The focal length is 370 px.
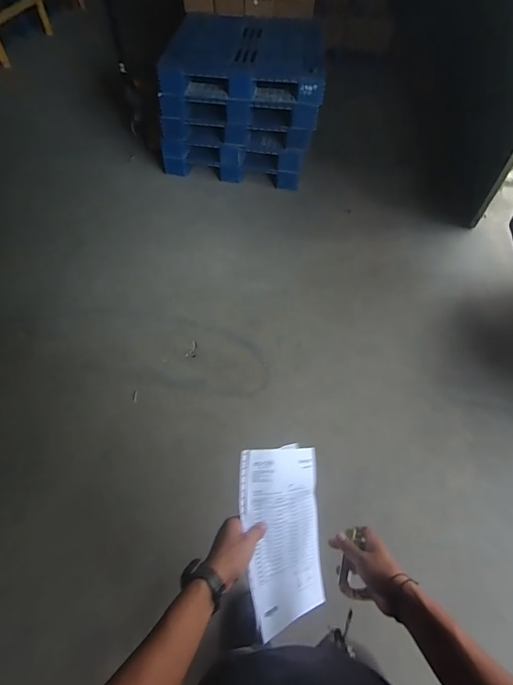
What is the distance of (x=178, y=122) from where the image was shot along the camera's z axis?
2.52 metres

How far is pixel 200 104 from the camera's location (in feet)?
7.92

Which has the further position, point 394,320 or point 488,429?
point 394,320

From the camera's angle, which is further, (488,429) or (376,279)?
(376,279)

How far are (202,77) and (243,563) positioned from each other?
2.66 meters

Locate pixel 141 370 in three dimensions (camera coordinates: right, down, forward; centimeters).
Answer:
(-61.8, 15.1, 196.6)

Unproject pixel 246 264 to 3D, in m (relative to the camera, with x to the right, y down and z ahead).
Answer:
(-0.073, -0.557, 2.638)

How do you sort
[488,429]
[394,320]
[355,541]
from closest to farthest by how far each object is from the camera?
[355,541]
[488,429]
[394,320]

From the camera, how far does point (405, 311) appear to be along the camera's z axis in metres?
2.07

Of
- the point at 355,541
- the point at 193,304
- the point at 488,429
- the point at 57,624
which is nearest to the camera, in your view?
the point at 355,541

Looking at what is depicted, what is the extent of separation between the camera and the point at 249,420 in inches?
70.84

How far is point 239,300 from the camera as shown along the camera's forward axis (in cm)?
222.8

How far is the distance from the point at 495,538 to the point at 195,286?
2057 millimetres

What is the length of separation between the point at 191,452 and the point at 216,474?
0.14 m

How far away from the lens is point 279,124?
2508 millimetres

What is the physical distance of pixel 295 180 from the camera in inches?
106.32

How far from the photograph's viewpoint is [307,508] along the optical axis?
2.514 ft

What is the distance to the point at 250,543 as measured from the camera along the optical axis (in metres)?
0.62

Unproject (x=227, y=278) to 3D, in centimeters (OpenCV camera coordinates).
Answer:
(-20.0, -43.7, 250.0)

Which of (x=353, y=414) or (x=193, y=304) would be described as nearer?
(x=353, y=414)

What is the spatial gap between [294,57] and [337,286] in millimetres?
1495

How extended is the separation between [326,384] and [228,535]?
1.37m

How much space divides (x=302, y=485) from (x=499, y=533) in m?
1.31
